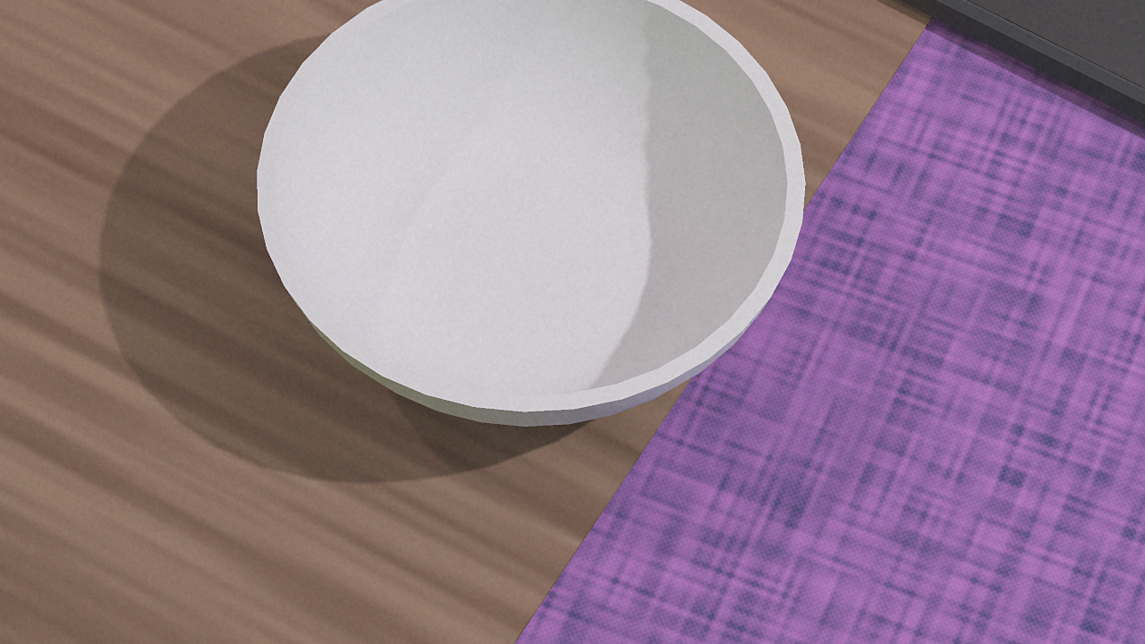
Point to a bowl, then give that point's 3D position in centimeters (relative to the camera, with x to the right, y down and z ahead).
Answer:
(530, 200), at (-0.7, -2.1, 55.1)

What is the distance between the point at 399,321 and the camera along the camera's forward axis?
21.06 inches

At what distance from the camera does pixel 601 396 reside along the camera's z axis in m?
0.50

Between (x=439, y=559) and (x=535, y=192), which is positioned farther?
(x=535, y=192)

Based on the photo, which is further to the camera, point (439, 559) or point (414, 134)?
point (414, 134)

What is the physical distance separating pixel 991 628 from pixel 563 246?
0.10 meters

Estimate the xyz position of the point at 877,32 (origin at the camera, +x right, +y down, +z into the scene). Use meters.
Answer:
(0.057, -0.054, 0.577)

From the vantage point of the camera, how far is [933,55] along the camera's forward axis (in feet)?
1.89

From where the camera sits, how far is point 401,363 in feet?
1.72

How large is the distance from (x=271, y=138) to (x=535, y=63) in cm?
5.5

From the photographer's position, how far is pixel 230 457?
526 millimetres

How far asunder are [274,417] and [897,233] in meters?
0.12

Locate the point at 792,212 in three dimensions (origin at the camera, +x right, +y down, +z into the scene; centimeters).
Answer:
(3.7, -1.8, 51.9)

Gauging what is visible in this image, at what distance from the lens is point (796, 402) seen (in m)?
0.53

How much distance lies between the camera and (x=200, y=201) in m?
0.56

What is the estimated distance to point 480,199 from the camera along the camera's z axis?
551mm

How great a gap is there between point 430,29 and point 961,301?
0.10 m
